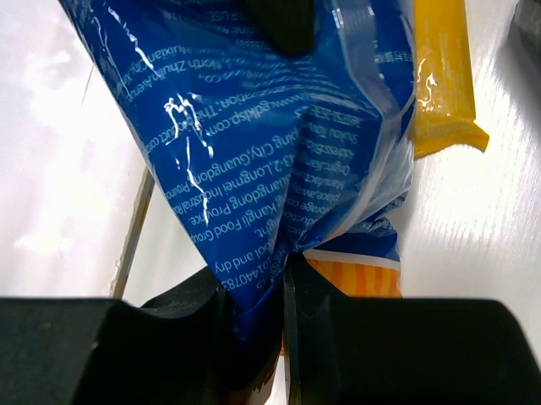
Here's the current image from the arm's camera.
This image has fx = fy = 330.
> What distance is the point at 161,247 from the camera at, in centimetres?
Maybe 32.6 cm.
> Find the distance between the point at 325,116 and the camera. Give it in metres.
Somewhere near 0.094 m.
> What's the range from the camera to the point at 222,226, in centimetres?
Close to 8.4 cm.
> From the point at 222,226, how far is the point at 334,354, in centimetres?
That's roughly 5.7 cm.
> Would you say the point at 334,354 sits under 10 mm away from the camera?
no
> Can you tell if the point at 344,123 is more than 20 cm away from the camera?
no
